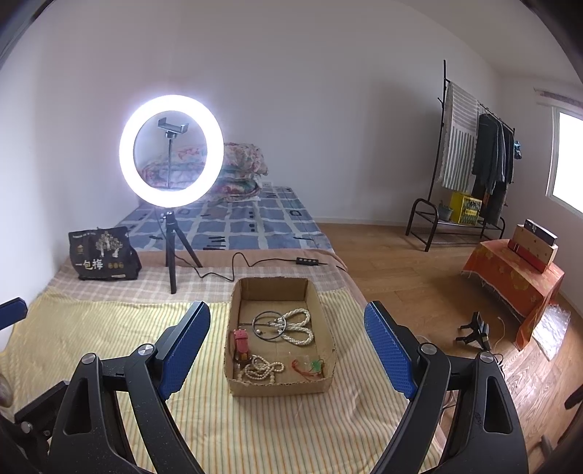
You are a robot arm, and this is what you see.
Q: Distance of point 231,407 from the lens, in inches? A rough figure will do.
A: about 11 inches
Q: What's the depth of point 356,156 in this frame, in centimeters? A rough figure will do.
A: about 172 centimeters
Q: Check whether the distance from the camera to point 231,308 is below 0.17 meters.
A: no
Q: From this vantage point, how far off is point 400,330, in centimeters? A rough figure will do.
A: about 8 centimeters
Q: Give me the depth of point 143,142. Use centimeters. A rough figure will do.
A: about 109 centimeters
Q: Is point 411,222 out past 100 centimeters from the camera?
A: yes
